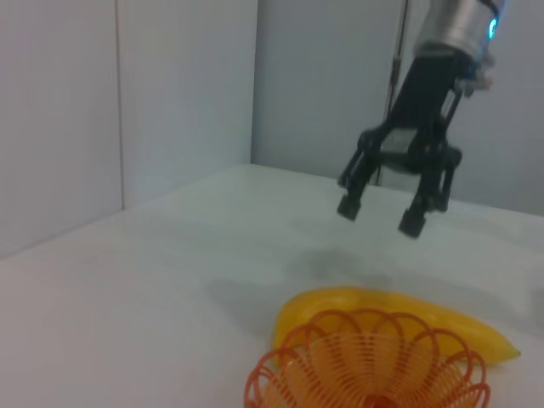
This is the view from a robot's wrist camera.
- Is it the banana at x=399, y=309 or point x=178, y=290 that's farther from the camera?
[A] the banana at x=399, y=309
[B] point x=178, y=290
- B
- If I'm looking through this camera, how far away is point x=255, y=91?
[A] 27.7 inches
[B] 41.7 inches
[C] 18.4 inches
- B
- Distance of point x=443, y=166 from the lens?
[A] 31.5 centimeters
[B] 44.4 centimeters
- B
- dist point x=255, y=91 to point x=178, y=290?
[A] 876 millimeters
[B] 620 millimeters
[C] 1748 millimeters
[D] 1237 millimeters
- B
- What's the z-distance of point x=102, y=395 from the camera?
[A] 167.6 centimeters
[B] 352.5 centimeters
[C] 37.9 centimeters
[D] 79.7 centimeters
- C
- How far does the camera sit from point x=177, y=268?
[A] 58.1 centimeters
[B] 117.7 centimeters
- A
